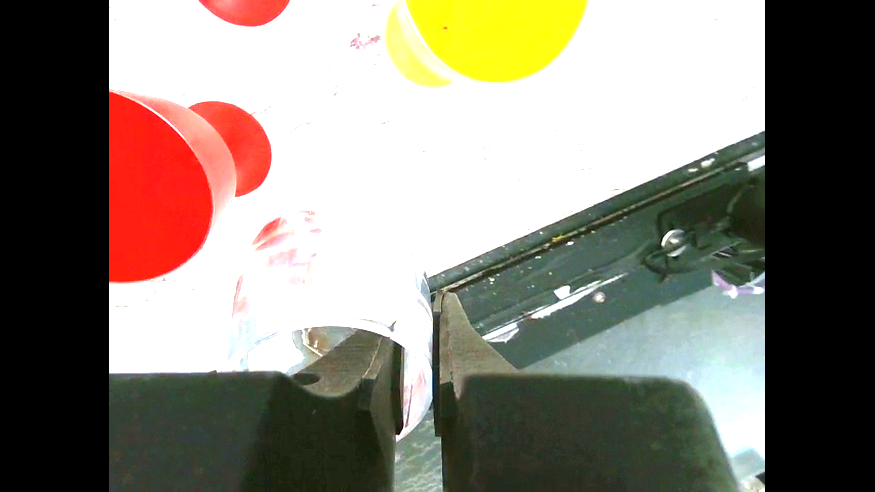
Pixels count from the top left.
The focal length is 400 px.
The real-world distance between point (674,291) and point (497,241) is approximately 22.6 cm.
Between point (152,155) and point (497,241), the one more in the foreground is point (152,155).
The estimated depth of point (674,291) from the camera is 45.4 cm.
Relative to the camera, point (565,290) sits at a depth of 42.8 cm.
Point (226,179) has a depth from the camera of 19.9 cm.
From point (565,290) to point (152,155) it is 37.3 cm.
